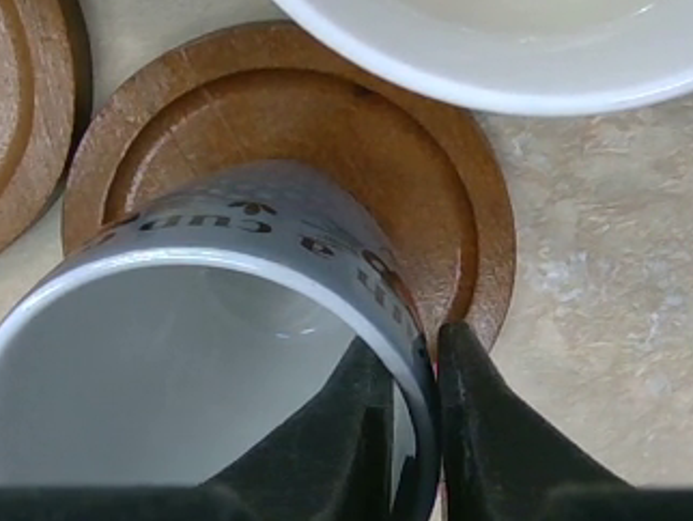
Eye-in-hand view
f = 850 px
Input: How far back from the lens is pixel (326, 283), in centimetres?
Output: Seen from the camera, pixel (326, 283) lies at a depth of 11.6 centimetres.
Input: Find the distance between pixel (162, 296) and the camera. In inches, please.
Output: Along the camera's viewing axis, pixel (162, 296) is 6.9 inches out.
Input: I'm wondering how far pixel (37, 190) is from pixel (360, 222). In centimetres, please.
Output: Between pixel (360, 222) and pixel (37, 190), the distance is 8.5 centimetres.
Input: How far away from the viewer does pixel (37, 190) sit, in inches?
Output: The depth of pixel (37, 190) is 8.1 inches.
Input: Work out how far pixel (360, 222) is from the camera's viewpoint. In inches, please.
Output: In this image, the depth of pixel (360, 222) is roughly 6.5 inches.
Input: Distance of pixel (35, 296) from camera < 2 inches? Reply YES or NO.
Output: NO
